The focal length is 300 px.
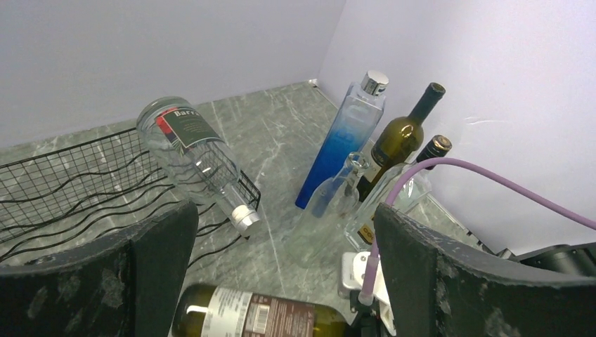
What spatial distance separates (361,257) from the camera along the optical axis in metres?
0.304

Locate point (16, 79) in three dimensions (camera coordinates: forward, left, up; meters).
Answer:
(0.479, 0.447, 0.145)

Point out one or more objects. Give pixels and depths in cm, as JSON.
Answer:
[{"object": "bottle", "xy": [260, 316], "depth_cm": 34.7}, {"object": "rack", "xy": [64, 182], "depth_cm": 52.3}]

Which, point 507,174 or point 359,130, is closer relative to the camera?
point 359,130

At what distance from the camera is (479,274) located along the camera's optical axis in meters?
0.067

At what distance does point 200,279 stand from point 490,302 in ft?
1.596

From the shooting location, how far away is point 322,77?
0.972 m

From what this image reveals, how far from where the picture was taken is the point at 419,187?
1.532 feet

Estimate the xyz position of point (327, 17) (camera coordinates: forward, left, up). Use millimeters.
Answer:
(816, -83, 413)

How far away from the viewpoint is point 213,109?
2.463ft

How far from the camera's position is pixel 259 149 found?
70.5 centimetres

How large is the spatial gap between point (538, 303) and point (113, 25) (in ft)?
2.094

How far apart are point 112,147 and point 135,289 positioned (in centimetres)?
60.3

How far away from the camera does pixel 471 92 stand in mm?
658

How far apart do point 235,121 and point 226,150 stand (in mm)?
335

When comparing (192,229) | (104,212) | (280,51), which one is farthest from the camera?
(280,51)

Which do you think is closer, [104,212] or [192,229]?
[192,229]

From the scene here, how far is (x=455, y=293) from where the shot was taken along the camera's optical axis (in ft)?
0.247
